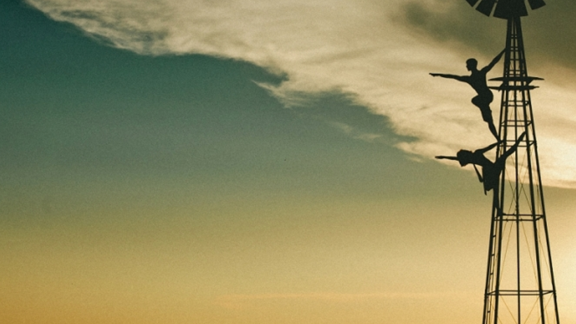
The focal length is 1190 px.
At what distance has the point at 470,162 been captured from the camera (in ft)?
167

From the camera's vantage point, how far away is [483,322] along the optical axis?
50099mm

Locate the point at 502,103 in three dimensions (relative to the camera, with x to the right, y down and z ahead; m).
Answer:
(9.08, -2.49, 50.38)

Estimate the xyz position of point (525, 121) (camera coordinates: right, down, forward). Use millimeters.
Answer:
(9979, -1704, 49967)

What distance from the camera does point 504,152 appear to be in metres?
50.2

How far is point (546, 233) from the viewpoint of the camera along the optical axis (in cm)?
4927

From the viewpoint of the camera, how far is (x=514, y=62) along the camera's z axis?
50138 millimetres

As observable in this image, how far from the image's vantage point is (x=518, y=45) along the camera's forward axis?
50.1 metres

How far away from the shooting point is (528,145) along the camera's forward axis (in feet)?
163

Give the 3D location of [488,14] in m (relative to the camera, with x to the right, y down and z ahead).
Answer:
(8.57, -6.30, 50.62)

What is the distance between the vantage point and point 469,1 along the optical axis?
50850 millimetres

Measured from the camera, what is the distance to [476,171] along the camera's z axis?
50.7m
